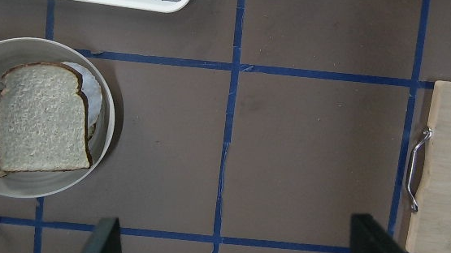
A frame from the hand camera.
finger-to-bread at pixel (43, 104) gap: 37.4 centimetres
